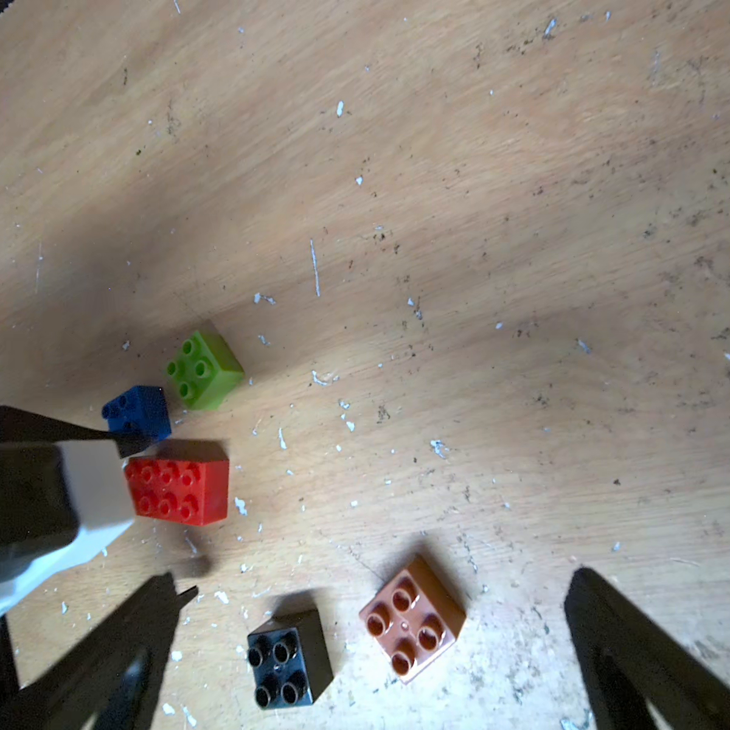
If the picture were mirrored horizontally, on which side of the orange brick near 412,617 would the black brick near 288,658 show up, right or left? right
Told to pick the object farther left in the photo, which should the robot choose: the black brick near 288,658 or the orange brick near 412,617? the black brick
